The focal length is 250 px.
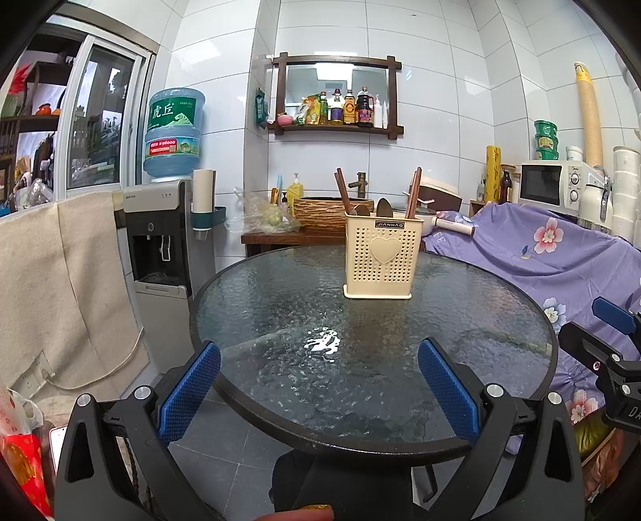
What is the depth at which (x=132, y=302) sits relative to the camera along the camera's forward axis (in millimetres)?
875

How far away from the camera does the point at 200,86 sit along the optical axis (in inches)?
33.18

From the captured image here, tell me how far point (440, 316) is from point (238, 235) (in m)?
0.934

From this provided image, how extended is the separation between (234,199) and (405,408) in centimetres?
103.8

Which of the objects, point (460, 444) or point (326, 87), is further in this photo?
point (326, 87)

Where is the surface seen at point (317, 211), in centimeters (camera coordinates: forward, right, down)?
(101.3, -1.1, -24.8)

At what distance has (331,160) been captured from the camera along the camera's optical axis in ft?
4.355

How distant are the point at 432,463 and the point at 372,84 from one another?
165.8cm

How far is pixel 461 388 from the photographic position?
6.9 centimetres

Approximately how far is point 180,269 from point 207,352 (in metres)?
0.925

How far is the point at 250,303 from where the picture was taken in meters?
0.441

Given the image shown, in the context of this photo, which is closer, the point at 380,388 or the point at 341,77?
the point at 380,388

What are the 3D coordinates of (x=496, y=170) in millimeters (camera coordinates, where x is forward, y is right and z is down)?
(1081, 1026, -579)

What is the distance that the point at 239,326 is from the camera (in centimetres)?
36.5

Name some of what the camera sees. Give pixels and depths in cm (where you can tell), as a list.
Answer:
- glass table [281, 321]
- cream holder [379, 257]: 43.7 cm

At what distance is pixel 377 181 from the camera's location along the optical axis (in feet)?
4.424

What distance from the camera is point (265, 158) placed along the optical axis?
1282 mm

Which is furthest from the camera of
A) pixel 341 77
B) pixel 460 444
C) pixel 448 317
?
pixel 341 77
